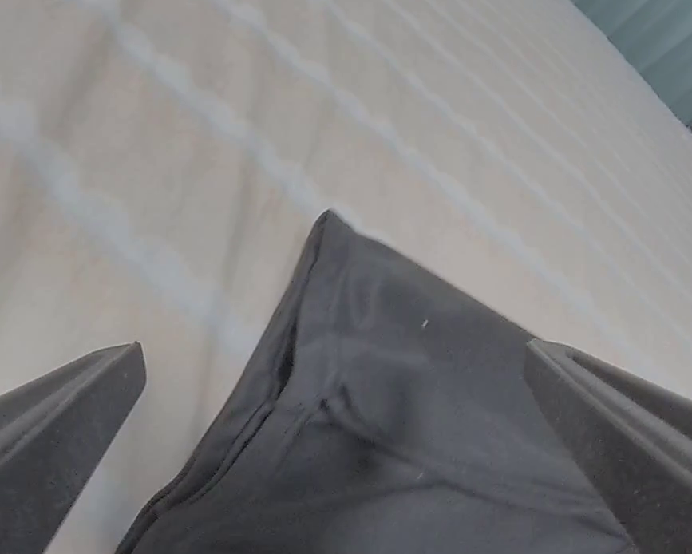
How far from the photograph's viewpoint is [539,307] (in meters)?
0.272

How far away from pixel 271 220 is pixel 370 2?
0.241m

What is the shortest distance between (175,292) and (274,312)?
0.040m

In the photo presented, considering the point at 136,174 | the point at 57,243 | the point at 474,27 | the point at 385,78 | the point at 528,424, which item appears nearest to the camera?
the point at 57,243

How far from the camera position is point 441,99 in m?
0.302

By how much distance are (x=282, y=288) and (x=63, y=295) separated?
86 mm

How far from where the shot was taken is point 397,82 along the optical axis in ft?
0.911

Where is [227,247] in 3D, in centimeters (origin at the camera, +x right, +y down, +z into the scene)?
(-5.0, -1.1, 17.1)

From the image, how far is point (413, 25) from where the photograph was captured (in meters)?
0.326

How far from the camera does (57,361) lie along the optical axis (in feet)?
0.407

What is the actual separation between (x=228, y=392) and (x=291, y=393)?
0.99 inches

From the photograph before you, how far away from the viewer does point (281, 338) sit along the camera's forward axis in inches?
6.49

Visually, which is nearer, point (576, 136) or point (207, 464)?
point (207, 464)

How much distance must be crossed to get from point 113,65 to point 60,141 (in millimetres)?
51

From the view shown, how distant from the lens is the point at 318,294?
6.63 inches

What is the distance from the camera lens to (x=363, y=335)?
0.546ft

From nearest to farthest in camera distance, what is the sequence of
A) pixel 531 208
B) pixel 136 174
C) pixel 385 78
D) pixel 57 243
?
pixel 57 243 < pixel 136 174 < pixel 385 78 < pixel 531 208

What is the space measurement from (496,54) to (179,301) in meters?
0.424

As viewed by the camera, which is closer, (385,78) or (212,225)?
(212,225)

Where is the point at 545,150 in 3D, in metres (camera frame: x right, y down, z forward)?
(0.196, -0.114, 0.370)

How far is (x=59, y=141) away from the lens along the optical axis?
14.0cm

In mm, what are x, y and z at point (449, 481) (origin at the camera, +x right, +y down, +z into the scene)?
(43, 87, 173)

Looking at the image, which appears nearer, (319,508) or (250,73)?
(319,508)
